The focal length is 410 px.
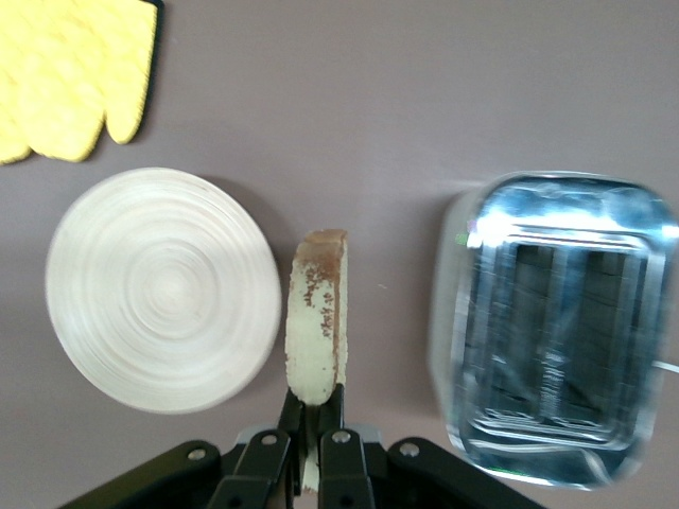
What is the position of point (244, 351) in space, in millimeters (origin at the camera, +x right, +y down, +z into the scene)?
(-121, 118, 508)

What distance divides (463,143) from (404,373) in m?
0.288

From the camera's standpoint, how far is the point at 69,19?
508 millimetres

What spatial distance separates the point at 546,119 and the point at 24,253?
69.9 centimetres

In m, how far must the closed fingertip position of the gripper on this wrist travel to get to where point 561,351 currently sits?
0.242

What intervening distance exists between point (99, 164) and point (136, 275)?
0.512ft

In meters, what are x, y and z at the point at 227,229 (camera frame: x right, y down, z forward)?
(-0.139, -0.032, 0.497)

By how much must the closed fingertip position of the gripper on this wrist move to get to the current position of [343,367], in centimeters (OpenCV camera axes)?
(1.1, -0.5, 3.9)

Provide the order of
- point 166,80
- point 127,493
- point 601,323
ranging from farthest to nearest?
point 166,80
point 601,323
point 127,493

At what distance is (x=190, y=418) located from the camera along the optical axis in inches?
21.92

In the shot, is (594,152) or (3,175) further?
(3,175)

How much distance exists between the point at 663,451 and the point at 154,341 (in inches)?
25.27

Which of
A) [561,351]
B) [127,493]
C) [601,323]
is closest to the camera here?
[127,493]

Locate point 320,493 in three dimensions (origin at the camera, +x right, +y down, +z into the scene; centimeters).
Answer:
(-0.5, 5.1, 8.8)

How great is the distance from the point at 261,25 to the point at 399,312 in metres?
0.391

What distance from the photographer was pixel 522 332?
0.357 m

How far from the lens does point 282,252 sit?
52.2 centimetres

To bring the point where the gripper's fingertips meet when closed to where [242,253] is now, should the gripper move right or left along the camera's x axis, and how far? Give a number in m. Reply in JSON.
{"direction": "left", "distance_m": 0.110}

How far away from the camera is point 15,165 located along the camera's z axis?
553 mm

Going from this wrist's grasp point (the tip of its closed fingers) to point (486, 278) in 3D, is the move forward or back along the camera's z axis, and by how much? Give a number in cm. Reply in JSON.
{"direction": "forward", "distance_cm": 15.2}

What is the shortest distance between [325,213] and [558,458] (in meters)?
0.343

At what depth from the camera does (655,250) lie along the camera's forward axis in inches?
11.92

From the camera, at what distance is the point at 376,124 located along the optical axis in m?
0.493

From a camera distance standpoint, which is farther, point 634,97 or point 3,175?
point 3,175

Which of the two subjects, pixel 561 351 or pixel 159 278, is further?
pixel 159 278

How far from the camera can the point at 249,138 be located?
1.685 feet

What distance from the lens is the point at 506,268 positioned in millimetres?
315
